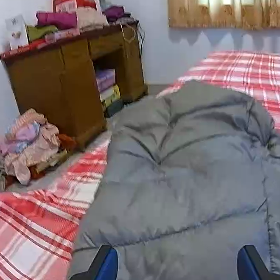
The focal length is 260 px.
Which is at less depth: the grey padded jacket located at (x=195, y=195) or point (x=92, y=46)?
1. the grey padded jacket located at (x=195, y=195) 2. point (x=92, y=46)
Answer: 1.
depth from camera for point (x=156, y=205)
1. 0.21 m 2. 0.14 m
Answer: 1.
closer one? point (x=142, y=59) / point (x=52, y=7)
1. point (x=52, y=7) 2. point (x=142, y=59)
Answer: 1.
